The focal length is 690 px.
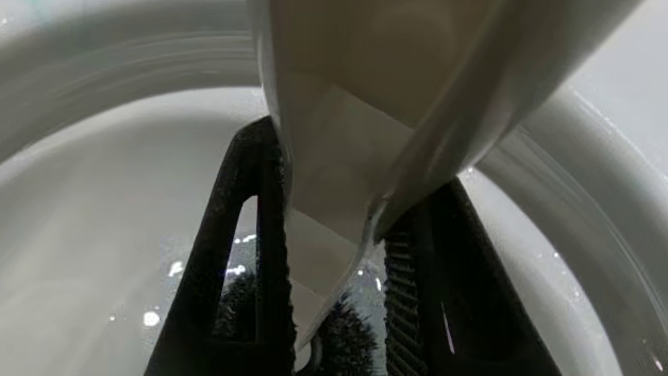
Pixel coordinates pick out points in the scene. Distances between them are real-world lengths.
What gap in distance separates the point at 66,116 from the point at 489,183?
15.6cm

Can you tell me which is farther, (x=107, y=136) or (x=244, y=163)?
(x=107, y=136)

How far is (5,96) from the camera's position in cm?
20.5

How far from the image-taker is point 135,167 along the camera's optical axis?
10.42 inches

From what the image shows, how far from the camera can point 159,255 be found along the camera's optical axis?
0.980 ft

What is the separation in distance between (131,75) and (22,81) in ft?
0.123

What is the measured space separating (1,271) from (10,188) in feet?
0.122

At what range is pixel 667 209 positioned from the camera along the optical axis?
0.198m

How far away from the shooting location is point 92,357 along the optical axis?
29.5 cm

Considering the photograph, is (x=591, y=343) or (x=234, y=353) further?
(x=591, y=343)

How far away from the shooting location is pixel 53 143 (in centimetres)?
23.9

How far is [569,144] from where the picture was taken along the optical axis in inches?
8.31

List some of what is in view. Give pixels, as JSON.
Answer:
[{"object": "toilet brush", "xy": [389, 5]}]

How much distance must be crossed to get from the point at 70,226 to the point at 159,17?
0.102 metres

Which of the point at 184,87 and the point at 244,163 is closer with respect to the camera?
the point at 244,163

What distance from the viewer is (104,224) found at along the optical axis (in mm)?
273

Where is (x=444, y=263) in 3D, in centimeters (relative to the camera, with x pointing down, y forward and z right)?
(1.0, 9.4, 1.4)

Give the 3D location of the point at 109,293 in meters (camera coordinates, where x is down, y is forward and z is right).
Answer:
(0.046, 0.292, -0.099)
